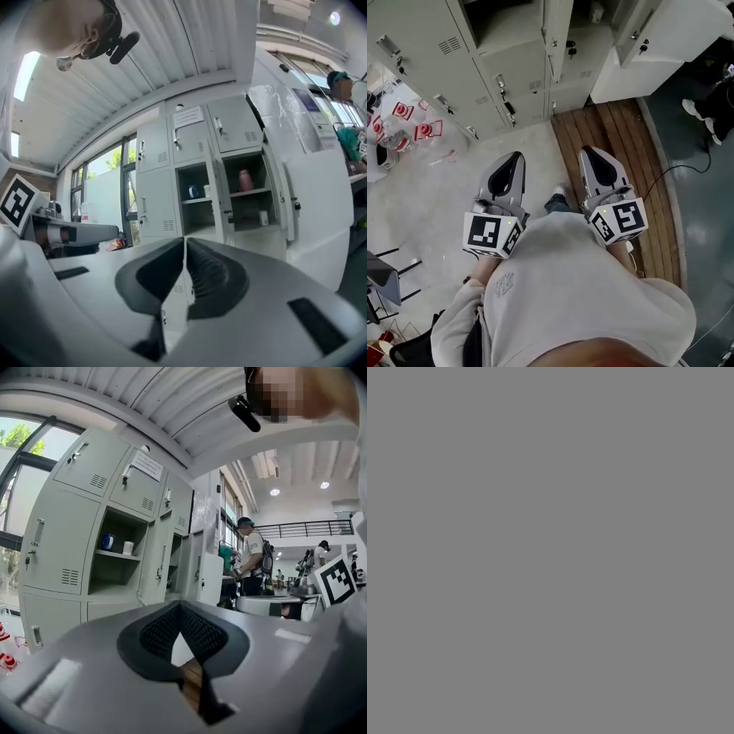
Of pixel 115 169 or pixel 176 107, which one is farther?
pixel 115 169

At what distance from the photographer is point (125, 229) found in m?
1.554

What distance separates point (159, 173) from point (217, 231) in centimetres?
52.0

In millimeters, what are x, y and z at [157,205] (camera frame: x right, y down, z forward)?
(-163, 140, 673)

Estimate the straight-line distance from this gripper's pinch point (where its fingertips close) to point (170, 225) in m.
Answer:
0.562

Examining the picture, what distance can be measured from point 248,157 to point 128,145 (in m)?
2.077

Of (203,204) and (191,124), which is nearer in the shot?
(191,124)

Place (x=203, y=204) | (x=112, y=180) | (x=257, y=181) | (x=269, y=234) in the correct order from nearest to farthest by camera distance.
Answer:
(x=269, y=234) → (x=257, y=181) → (x=203, y=204) → (x=112, y=180)

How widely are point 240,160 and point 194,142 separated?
1.047ft

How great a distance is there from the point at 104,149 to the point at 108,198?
1225 mm

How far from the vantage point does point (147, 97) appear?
144.0 centimetres

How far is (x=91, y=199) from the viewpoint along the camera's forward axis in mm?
2098

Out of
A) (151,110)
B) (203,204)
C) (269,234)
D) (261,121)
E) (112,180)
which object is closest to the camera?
(269,234)

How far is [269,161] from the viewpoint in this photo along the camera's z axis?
394 mm

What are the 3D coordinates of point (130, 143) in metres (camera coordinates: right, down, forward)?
(-1.031, -0.776, 1.929)

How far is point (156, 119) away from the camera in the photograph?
31.79 inches

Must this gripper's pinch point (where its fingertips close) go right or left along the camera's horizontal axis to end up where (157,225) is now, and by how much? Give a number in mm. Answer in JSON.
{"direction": "left", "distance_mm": 158}

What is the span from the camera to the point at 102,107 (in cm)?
144.1

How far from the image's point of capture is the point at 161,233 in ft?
2.081

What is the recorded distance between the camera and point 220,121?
2.066 ft

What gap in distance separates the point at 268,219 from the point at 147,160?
0.884 metres

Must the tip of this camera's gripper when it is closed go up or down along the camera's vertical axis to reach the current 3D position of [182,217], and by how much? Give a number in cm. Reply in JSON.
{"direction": "down", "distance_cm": 15.3}

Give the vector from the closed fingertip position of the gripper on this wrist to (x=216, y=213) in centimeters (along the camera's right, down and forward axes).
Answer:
(10.7, 4.4, 22.1)

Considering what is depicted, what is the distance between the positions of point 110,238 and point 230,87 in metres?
1.950

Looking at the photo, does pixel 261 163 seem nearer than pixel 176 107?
Yes

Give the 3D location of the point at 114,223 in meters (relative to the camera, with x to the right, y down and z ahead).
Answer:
(-1.272, 0.727, 1.731)

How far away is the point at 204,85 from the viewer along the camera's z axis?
1.250 metres
